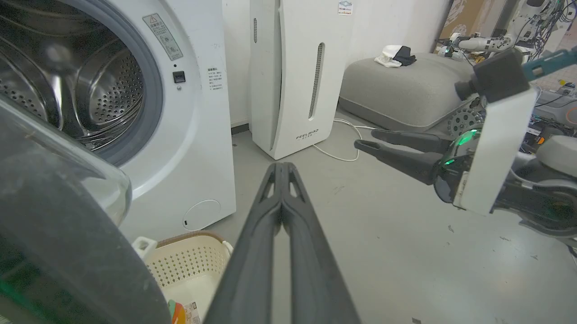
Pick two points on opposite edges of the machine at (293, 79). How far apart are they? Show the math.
Actual size ≈ 40.5 cm
Opposite edges: (249, 79), (341, 80)
Size in the image = √((341 − 249)² + (80 − 79)²) = 92 px
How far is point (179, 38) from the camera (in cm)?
40.6
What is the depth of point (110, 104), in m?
0.661
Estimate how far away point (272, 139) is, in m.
0.985
